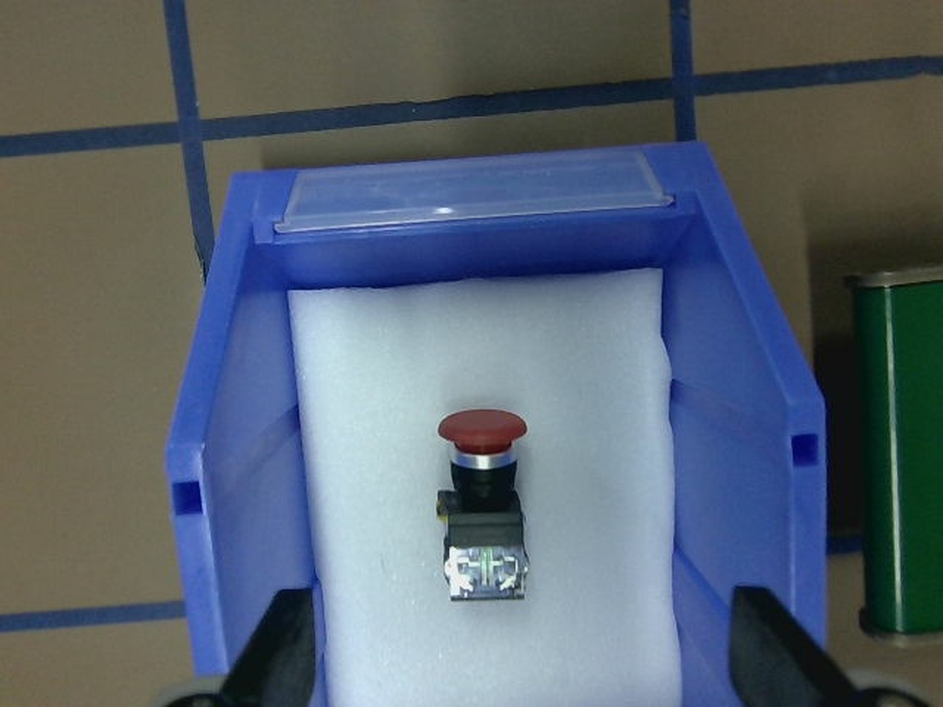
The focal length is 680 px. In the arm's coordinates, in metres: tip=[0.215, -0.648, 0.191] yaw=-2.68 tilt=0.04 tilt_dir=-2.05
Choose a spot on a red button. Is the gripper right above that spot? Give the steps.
Red button: pixel (476, 430)
Spot straight below the gripper: (496, 467)
Error right in the picture ≈ -0.008 m
Error up in the picture ≈ 0.015 m
Picture right, in the arm's axes = (cos(yaw), sin(yaw)) = (cos(-2.68), sin(-2.68)) = (-0.895, -0.445)
Picture up, in the arm's axes = (-sin(yaw), cos(yaw)) = (0.445, -0.895)
Move = error right · picture right + error up · picture up = -0.008 · (-0.895, -0.445) + 0.015 · (0.445, -0.895) = (0.014, -0.010) m
New position = tip + move = (0.215, -0.648) + (0.014, -0.010) = (0.229, -0.658) m
Distance to move = √(0.014² + (-0.010)²) = 0.017 m
Lined up (within 0.02 m)? 0.017 < 0.02, so yes
